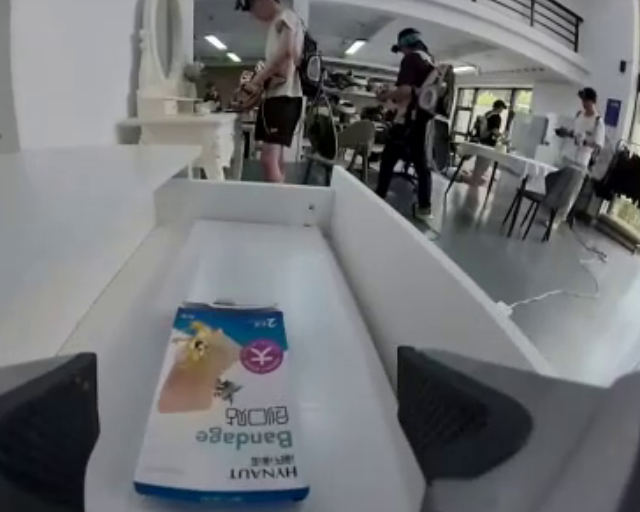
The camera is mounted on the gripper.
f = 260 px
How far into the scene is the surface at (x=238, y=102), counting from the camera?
145.4 cm

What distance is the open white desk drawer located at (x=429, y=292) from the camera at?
18.4 cm

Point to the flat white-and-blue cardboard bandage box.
(x=224, y=396)

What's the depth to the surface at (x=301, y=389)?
17.7 cm

